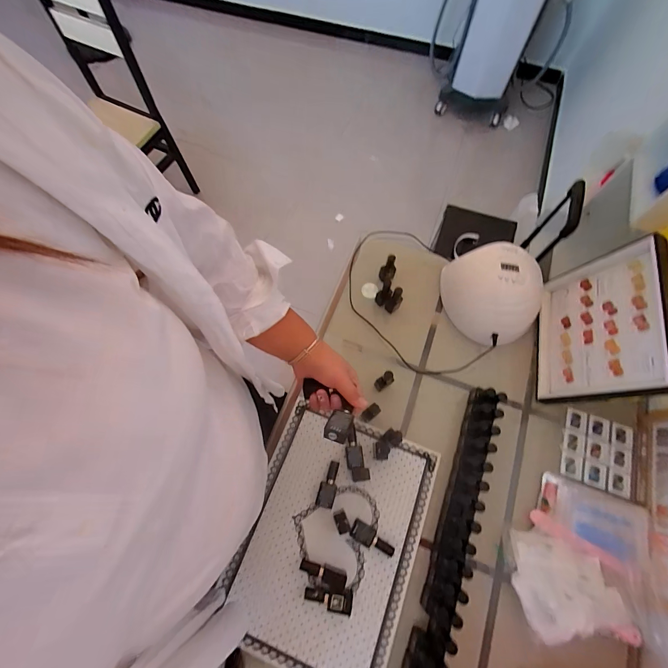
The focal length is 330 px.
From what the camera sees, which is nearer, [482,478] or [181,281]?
[181,281]

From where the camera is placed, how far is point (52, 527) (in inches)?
6.16

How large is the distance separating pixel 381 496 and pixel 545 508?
289 millimetres

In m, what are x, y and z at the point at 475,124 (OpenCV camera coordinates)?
(0.814, -1.208, 1.901)

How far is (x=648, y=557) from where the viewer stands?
1.794 feet

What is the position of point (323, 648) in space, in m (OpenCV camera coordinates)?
(-0.017, 0.496, 0.521)

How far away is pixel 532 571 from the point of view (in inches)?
21.16

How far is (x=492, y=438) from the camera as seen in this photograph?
0.57 meters

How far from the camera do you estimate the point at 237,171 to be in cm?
163.7

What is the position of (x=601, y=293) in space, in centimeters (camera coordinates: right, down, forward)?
(50.2, -7.5, 61.8)

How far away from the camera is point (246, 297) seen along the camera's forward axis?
0.44m

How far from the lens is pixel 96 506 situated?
175 mm

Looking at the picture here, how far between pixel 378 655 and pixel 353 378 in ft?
1.44

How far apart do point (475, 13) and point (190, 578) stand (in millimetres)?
2395

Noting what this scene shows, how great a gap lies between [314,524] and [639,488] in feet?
1.98

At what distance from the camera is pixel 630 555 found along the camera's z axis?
1.825 ft

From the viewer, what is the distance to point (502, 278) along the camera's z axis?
651 mm

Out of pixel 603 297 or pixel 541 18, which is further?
pixel 541 18

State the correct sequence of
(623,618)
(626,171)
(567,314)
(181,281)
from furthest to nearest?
(626,171) → (567,314) → (623,618) → (181,281)

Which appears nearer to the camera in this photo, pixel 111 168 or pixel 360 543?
pixel 111 168

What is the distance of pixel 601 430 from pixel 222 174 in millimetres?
1847

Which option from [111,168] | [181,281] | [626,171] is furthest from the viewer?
[626,171]

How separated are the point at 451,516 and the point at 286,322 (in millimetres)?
421
